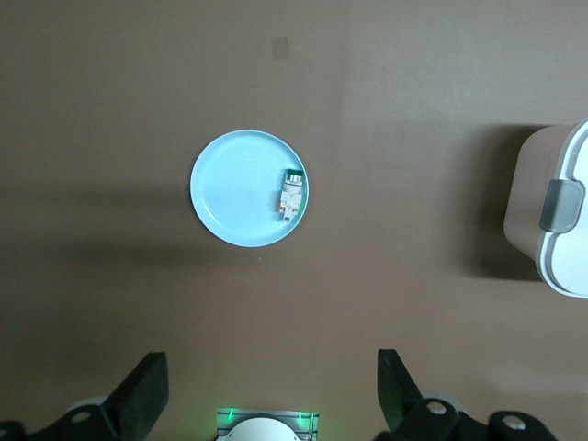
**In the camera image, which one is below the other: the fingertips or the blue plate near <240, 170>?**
the fingertips

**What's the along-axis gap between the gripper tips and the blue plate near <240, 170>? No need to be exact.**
approximately 410 mm

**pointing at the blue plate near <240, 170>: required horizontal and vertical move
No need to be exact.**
left 80 mm; up 112 mm

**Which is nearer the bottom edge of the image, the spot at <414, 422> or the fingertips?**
the spot at <414, 422>

